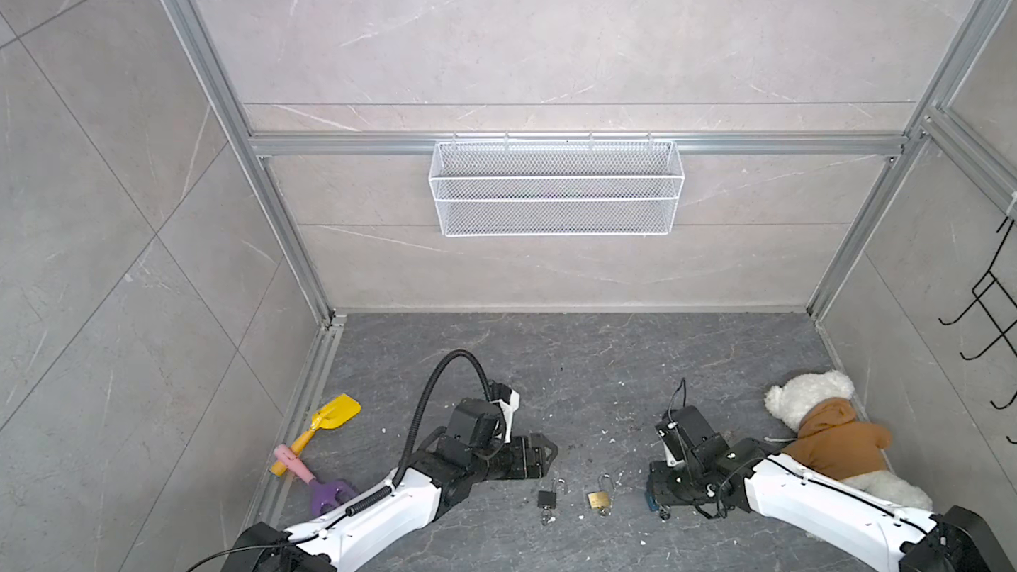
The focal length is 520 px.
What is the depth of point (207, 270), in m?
0.844
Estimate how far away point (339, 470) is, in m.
0.971
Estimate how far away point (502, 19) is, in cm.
79.2
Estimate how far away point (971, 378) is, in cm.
83.8
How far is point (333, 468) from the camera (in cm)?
97.4
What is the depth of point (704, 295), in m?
1.248
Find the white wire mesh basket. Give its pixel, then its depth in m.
(474, 196), 0.956 m
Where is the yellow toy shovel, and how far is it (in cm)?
(344, 407), 105.5 cm
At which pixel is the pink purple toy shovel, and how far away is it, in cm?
(319, 491), 94.0 cm
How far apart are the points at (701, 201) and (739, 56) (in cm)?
27.3
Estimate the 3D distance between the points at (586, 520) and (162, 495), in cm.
65.4
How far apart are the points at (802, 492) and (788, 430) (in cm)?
49.1
